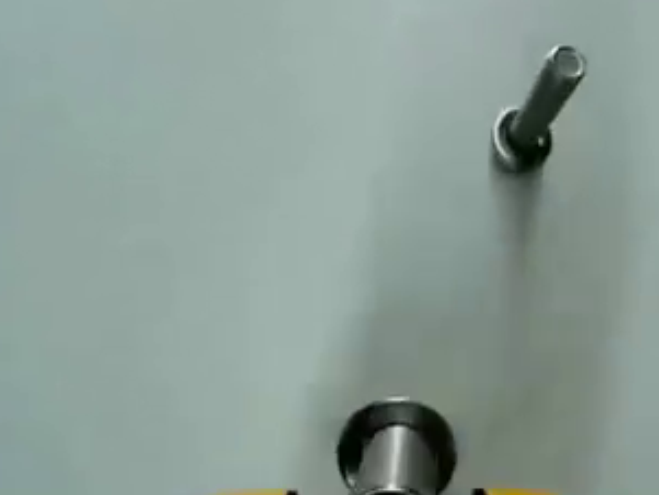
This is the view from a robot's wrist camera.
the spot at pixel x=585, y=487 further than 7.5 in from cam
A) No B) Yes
A
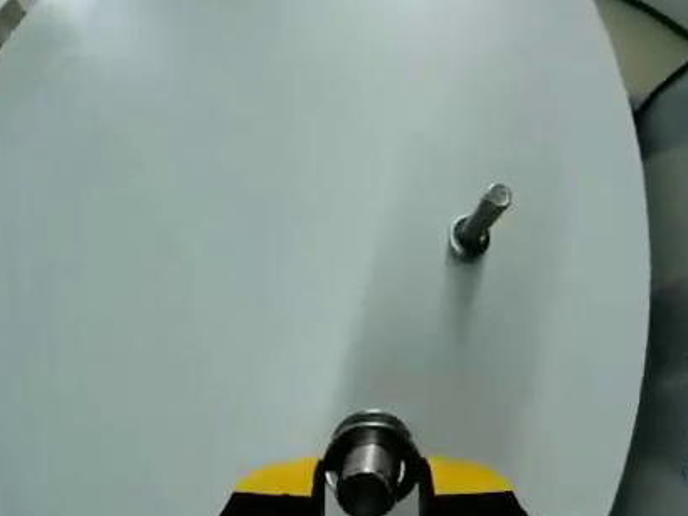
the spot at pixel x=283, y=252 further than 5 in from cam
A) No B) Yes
B
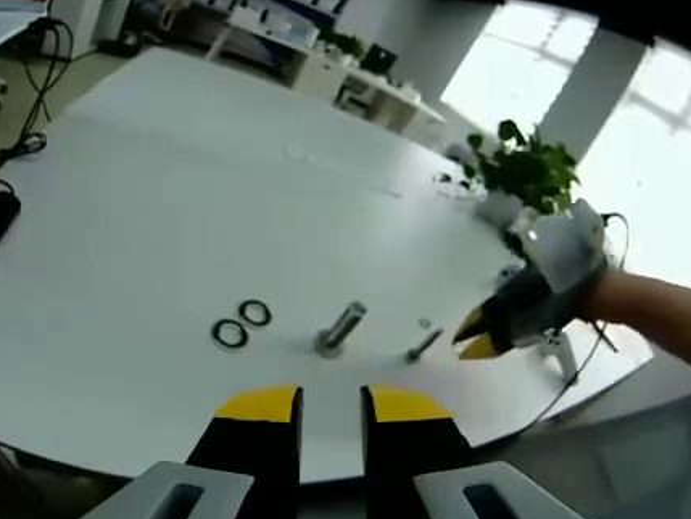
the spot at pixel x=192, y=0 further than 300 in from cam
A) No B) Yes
A
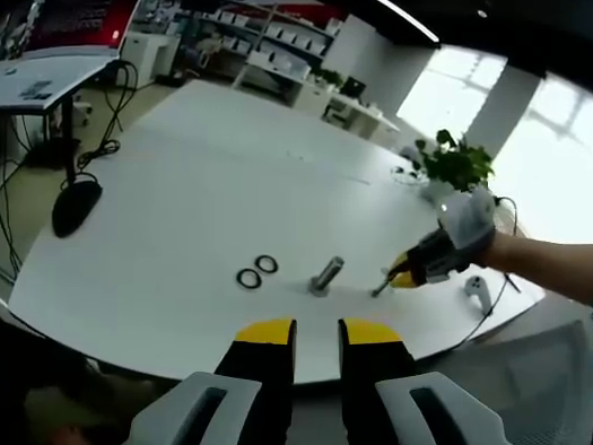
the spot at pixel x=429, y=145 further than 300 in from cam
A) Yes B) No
B
